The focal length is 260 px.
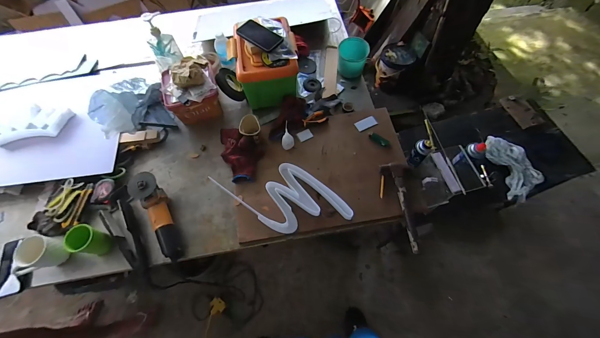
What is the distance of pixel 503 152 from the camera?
106.6 cm

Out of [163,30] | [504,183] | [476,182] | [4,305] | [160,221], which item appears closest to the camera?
[160,221]

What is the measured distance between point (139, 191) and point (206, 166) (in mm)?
217

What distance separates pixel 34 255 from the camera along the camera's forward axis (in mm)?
712

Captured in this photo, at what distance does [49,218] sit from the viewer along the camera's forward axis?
824 millimetres

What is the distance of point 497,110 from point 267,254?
1380 millimetres

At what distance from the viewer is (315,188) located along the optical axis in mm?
839

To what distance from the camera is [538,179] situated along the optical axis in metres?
0.989

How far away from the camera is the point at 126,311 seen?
1360 mm

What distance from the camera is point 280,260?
1.546 m

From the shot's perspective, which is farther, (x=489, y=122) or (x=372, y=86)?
(x=372, y=86)

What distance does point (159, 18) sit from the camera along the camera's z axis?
123.4cm

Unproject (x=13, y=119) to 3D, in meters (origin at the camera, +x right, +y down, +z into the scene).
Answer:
(-1.065, -0.183, 0.962)

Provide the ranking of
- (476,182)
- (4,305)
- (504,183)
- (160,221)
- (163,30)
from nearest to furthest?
(160,221) < (476,182) < (504,183) < (163,30) < (4,305)

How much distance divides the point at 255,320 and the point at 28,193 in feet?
3.535

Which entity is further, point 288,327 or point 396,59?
point 396,59

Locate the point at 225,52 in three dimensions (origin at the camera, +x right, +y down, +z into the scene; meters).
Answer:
(-0.265, -0.413, 0.920)

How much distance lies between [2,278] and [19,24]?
1900 mm

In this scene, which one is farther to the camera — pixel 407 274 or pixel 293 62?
pixel 407 274

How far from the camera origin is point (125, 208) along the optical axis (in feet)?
2.603

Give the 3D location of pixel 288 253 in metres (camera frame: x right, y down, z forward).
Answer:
(-0.069, 0.506, 1.546)

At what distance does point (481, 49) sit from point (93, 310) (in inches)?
125.02

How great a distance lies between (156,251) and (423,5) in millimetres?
1808
